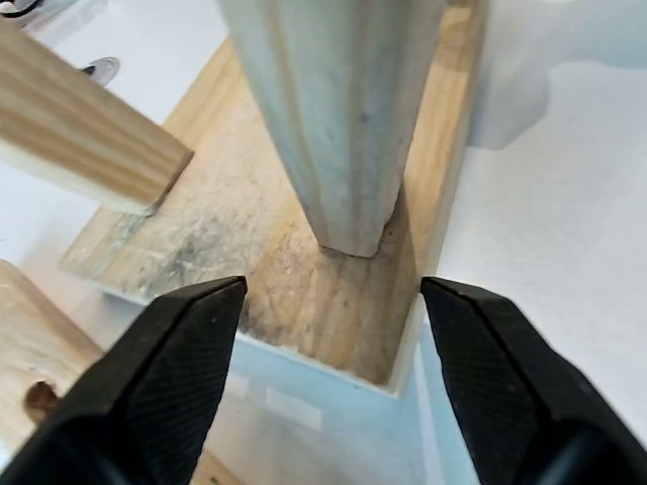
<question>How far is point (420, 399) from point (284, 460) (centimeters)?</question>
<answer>around 4.9 cm</answer>
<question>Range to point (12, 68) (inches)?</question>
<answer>around 3.5 in</answer>
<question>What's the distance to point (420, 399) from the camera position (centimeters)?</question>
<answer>around 10.0 cm</answer>
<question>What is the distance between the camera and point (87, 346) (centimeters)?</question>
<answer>around 12.1 cm</answer>
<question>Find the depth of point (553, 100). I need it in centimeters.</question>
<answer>around 15.1 cm</answer>
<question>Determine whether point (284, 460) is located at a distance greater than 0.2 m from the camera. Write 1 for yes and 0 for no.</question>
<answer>0</answer>
